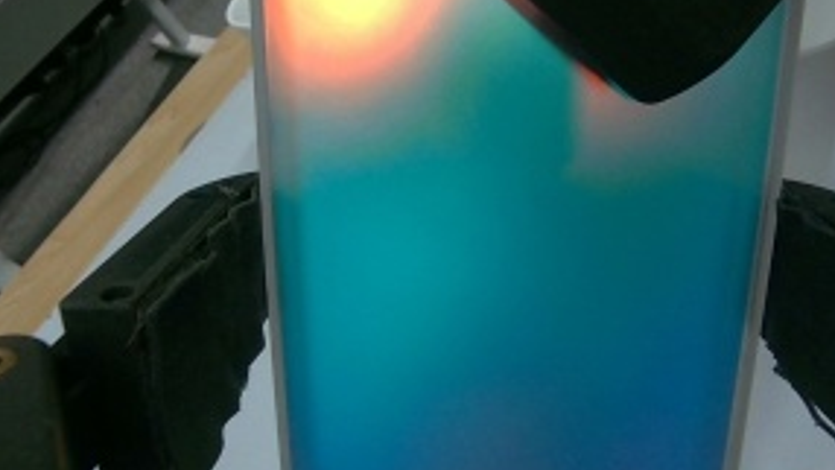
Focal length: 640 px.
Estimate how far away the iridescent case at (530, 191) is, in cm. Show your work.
True size ~ 6.4 cm
Edges: (267, 191), (772, 191)
Size in the image = 772 - 267 = 505 px
Distance from the camera = focal length * true size / size in the image = 640 * 6.4 / 505 = 8.1 cm
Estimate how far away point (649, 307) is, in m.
0.080
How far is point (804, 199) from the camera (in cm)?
8.2
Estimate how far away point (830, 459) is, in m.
0.203
